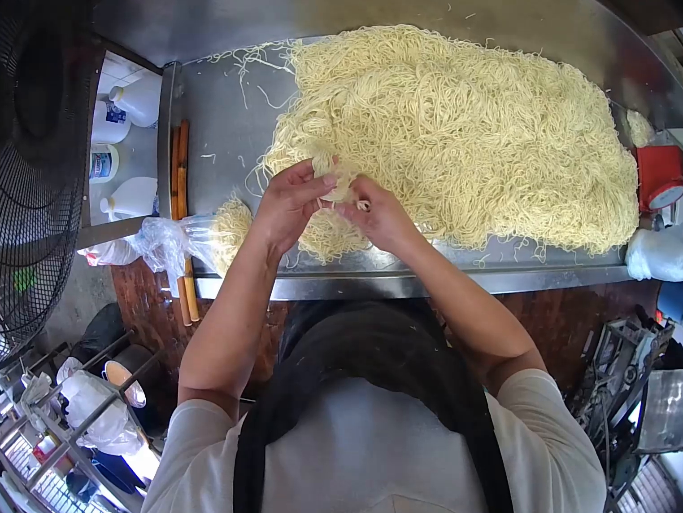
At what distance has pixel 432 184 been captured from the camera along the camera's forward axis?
0.484 m

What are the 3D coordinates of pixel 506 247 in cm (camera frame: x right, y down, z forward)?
(39.7, -2.2, 57.9)

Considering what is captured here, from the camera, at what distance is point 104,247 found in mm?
1104

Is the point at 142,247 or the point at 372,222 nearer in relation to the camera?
the point at 372,222

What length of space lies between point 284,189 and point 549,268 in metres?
0.686

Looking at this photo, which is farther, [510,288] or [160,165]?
[510,288]

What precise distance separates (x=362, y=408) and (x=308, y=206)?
26.5 cm

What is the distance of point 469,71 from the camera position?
1.420 ft

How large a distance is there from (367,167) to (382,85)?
0.156 meters

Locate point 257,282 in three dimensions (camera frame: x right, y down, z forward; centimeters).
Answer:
(-10.5, 3.3, 33.5)

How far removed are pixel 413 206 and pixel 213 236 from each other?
0.421m

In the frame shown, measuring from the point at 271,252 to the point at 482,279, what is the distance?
51.2cm

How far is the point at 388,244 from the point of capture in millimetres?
378

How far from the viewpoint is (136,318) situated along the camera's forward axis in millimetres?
1582

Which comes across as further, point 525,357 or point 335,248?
point 335,248

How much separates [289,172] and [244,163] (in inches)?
10.65

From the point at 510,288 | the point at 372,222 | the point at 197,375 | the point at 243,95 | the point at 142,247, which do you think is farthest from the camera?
the point at 510,288

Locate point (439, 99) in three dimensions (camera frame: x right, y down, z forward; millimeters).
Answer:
(168, -266, 392)

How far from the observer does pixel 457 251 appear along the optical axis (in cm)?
58.8

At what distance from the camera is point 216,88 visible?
0.516 m

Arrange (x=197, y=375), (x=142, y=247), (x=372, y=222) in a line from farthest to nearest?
(x=142, y=247)
(x=372, y=222)
(x=197, y=375)

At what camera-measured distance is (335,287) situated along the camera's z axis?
58.2 centimetres

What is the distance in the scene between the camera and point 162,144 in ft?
1.687
